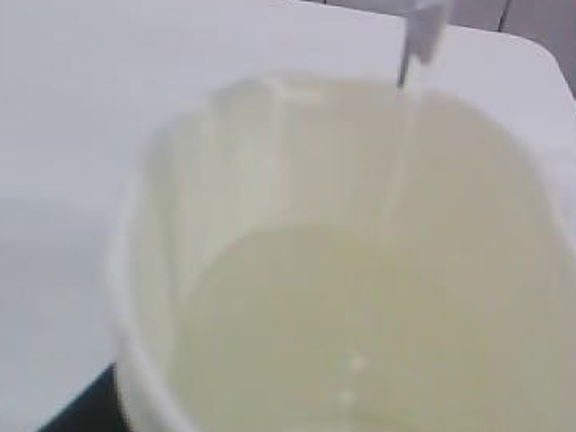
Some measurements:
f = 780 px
Point [41, 57] appears at a camera distance of 40.2 cm.
From the camera, point [485, 0] is more distant than point [537, 146] by 143.0 cm.
The depth at point [526, 27] is 185.8 cm.
Point [568, 124] is at a depth of 41.8 cm.
